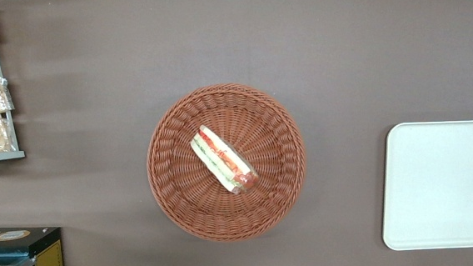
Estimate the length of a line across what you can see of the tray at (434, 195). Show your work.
True span ~ 25.5 cm
Edge pixels: (434, 122), (434, 248)
Apparent span = 248 - 122 = 126 px
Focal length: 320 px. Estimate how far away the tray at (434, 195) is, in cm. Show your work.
Distance from the camera = focal length * true span / apparent span = 320 * 25.5 / 126 = 64.8 cm
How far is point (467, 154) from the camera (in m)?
0.628
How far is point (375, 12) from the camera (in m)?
0.588
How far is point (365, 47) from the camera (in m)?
0.597
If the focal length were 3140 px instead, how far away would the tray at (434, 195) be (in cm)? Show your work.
Distance from the camera = focal length * true span / apparent span = 3140 * 25.5 / 126 = 635.5 cm
